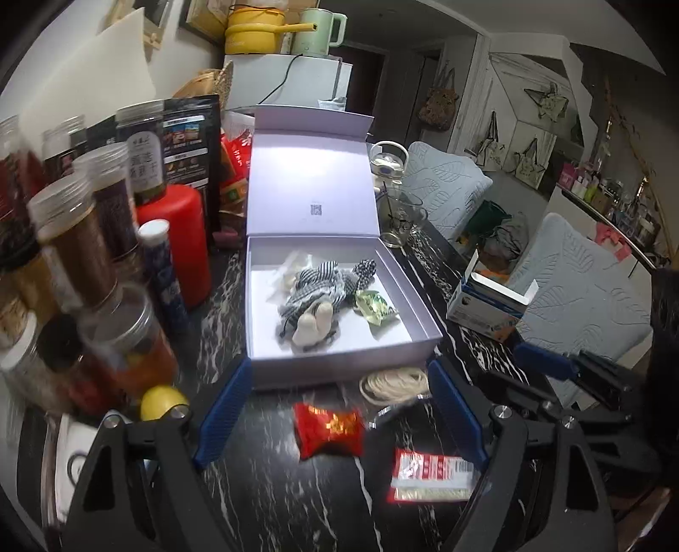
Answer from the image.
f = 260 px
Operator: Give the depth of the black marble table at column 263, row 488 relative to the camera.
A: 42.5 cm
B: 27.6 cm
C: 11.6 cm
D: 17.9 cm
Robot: D
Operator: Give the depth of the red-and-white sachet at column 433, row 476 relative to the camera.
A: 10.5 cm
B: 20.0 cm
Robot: B
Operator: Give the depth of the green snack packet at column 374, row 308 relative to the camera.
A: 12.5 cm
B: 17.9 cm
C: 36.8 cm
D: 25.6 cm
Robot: C
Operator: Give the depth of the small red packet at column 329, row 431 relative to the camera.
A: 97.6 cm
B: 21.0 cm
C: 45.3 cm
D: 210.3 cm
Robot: B
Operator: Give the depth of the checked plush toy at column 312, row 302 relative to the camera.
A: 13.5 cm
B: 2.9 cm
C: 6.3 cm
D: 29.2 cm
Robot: D
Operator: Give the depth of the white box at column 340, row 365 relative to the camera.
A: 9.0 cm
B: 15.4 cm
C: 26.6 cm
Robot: C
